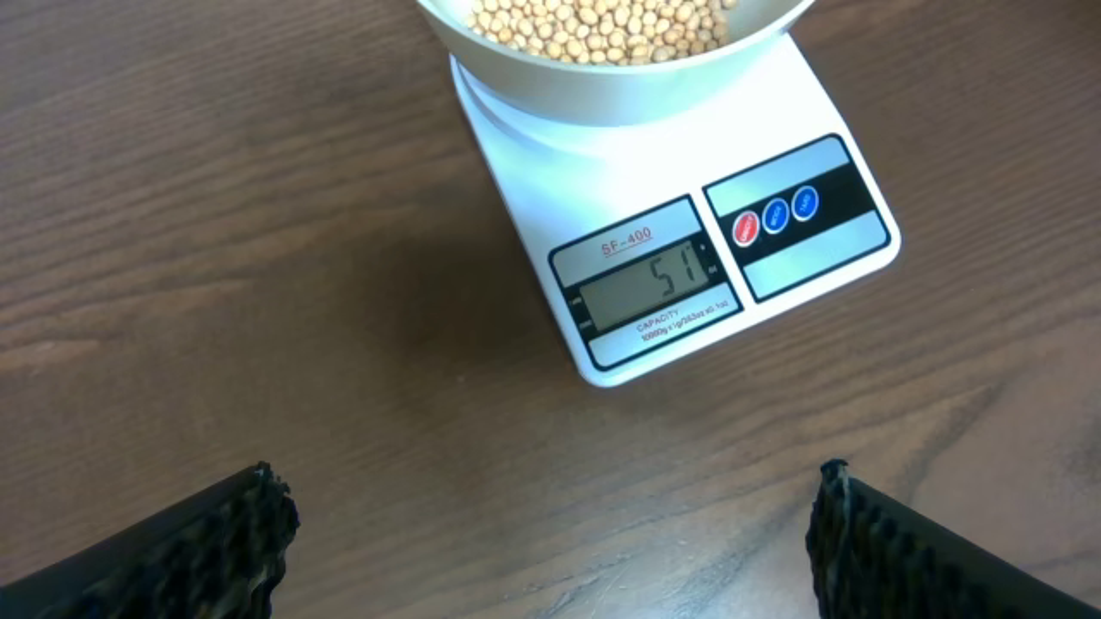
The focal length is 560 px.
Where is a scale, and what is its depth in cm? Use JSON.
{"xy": [701, 215], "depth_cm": 23.8}
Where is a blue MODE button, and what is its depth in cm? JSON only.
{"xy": [804, 203], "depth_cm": 23.9}
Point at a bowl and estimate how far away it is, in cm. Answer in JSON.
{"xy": [575, 93], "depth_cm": 17.6}
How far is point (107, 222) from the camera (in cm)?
26.7
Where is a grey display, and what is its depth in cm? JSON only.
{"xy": [666, 275], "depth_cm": 23.4}
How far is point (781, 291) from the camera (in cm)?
23.5
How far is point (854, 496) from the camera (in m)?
0.088
